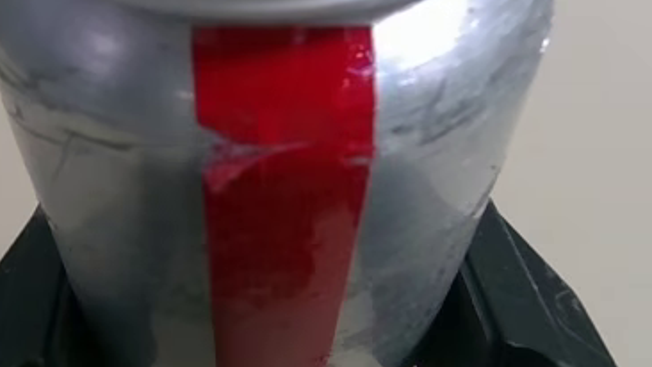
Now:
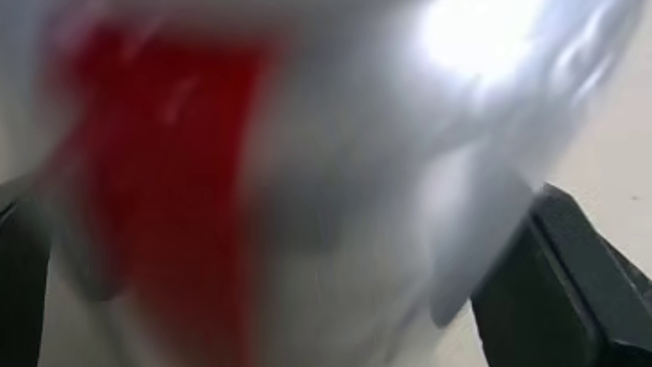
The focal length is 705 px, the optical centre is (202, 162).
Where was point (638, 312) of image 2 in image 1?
on the gripper
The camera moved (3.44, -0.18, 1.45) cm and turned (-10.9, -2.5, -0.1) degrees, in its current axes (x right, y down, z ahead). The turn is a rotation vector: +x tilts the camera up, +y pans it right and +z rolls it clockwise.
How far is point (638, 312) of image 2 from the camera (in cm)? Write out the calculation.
In image 1: it moves with the camera, so can't triangulate
Estimated depth ≈ 8.0 cm
